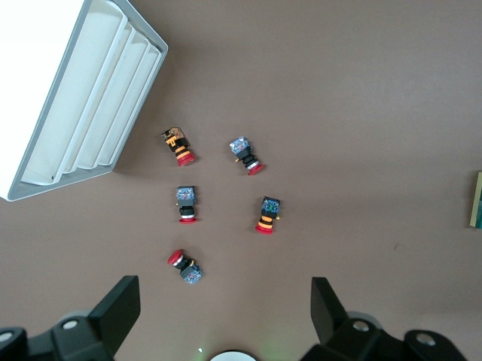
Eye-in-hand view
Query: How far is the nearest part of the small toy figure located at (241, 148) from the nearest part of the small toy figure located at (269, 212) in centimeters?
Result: 5
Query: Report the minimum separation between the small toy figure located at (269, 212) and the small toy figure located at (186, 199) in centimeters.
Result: 13
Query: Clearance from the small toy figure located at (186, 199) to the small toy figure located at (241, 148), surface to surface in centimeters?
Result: 11
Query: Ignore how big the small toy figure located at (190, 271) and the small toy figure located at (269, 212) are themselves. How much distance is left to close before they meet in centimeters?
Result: 16
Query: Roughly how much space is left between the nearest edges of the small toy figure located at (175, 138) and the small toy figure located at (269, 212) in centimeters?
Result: 16
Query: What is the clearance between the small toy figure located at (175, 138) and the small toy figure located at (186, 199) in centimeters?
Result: 4
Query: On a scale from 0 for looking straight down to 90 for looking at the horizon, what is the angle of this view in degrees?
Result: 9
